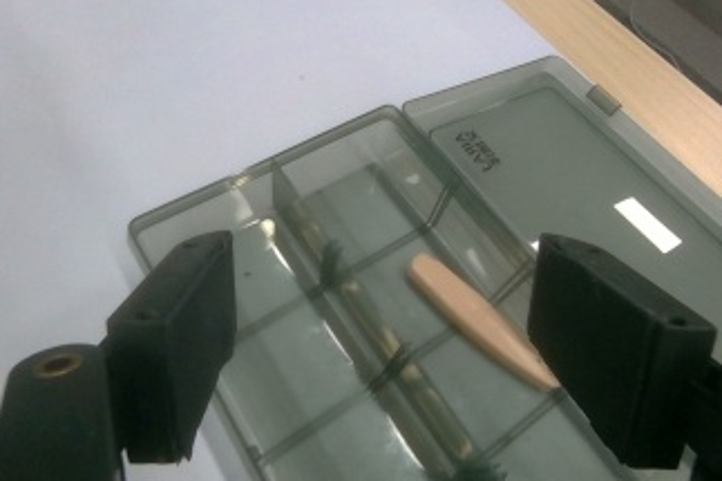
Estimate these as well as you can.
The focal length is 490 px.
- Give me the range from the camera to the slim peach-coloured stick seen at (x=488, y=329). In millimetres, please. A rough figure will do. Use a full sentence.
- The camera depth at the slim peach-coloured stick seen at (x=488, y=329) is 212 mm.
- Set the gripper width for the slim peach-coloured stick seen at (x=488, y=329): how wide is it in millimetres? A rough figure will do. Use a full sentence.
- The slim peach-coloured stick seen at (x=488, y=329) is approximately 17 mm in width.
- What is the real-world size of the slim peach-coloured stick seen at (x=488, y=329) at its longest in millimetres? A rough figure will do. Use a full sentence.
- The longest measurement of the slim peach-coloured stick seen at (x=488, y=329) is around 80 mm.
